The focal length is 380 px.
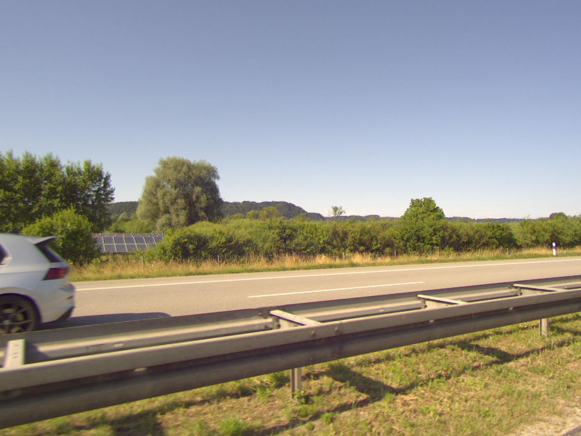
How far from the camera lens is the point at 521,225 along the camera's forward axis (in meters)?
48.3

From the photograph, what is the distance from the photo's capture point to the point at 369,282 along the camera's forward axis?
37.3 feet

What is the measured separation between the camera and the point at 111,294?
531 centimetres

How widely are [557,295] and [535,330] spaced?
0.67 m

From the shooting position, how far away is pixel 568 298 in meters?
5.10

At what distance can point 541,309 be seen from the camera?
4.64 metres

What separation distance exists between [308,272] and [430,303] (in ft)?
33.2

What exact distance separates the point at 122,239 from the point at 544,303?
39833 millimetres

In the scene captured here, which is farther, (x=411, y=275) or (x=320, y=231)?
(x=320, y=231)

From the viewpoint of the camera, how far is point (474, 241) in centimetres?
4080

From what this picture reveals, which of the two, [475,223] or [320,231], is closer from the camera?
[320,231]

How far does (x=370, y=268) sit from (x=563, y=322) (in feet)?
33.3

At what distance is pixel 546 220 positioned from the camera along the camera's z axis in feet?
152

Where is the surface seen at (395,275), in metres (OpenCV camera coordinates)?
(3.62, 1.90, 13.29)

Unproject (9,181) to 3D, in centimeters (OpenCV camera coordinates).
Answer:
(-4375, -544, 5893)

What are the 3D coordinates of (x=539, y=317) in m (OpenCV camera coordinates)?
(3.36, 1.29, 5.25)

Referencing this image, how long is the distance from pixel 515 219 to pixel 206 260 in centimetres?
5294

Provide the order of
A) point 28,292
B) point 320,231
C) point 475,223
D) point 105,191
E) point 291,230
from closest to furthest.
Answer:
point 28,292
point 291,230
point 320,231
point 475,223
point 105,191

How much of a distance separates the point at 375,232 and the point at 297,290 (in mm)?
25952

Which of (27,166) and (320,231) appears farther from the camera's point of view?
(27,166)

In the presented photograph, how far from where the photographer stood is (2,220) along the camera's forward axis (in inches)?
2306

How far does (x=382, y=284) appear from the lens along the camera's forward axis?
35.6 feet

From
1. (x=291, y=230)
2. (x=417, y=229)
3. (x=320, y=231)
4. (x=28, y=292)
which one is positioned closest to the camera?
(x=28, y=292)
